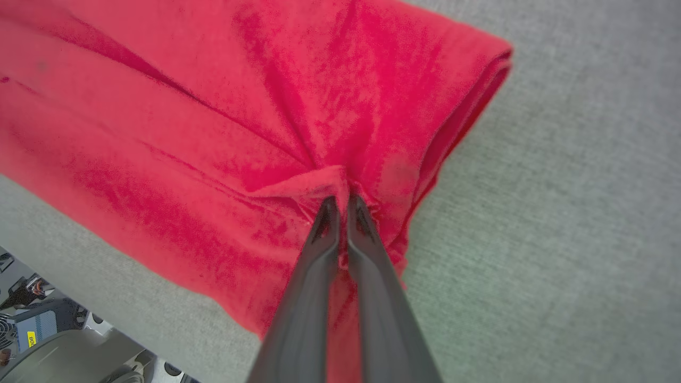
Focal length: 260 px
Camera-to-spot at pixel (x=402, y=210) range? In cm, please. Around 9.2 cm.
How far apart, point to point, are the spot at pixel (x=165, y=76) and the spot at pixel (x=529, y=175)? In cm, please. Straight line: 14.6 cm.
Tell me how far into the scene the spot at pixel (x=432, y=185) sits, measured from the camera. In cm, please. About 9.2 cm from the camera.
